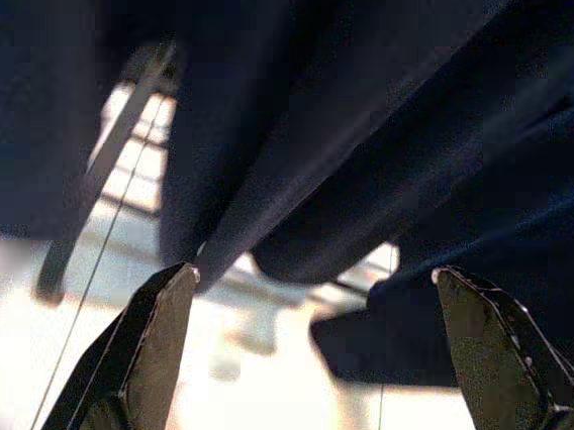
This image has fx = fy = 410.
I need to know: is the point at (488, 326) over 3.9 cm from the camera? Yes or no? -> yes
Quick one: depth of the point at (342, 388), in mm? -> 776 mm
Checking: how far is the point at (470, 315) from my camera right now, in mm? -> 94 mm
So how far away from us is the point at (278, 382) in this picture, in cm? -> 74.6 cm
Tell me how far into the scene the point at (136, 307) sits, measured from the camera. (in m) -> 0.085 m
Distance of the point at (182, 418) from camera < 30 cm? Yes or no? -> no
